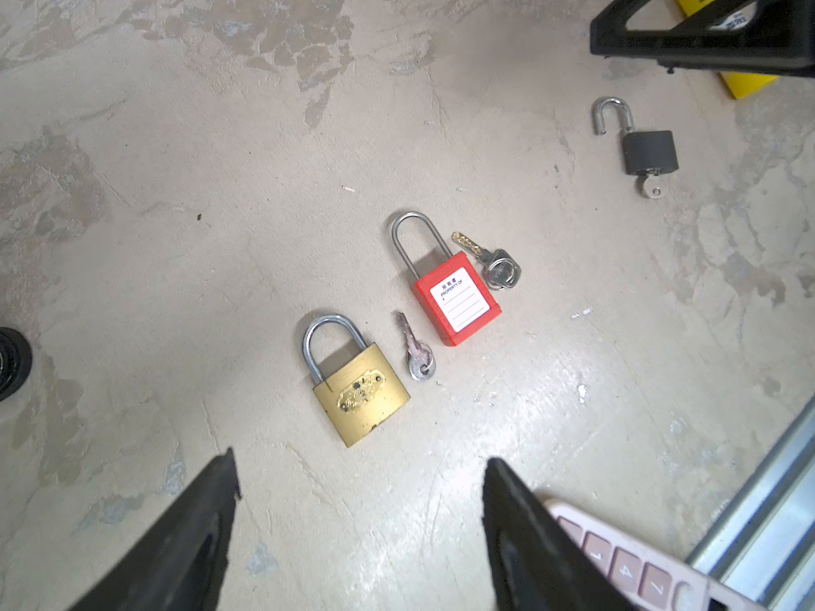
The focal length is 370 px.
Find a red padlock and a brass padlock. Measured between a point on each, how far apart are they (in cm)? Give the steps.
Red padlock: pixel (459, 305), depth ~ 23.5 cm
Brass padlock: pixel (360, 395), depth ~ 22.5 cm
Difference across the image ~ 8.0 cm
Depth difference = 23.5 - 22.5 = 1.0 cm
Total distance = sqrt(difference across the image**2 + depth difference**2) = sqrt(8.0**2 + 1.0**2) = 8.1 cm
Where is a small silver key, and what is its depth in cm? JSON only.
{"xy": [419, 354], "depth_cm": 24.4}
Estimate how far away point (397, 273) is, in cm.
25.7
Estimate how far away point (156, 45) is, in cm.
27.9
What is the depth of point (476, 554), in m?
0.228
